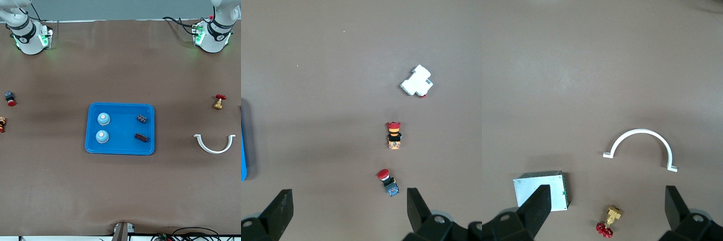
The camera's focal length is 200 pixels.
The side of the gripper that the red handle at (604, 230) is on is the left.
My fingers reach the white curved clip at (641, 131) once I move 2.6 inches to the right, 0.4 inches up and 13.2 inches forward.
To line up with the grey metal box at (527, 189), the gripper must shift left.
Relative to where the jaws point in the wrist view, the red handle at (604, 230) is 10.3 inches down.
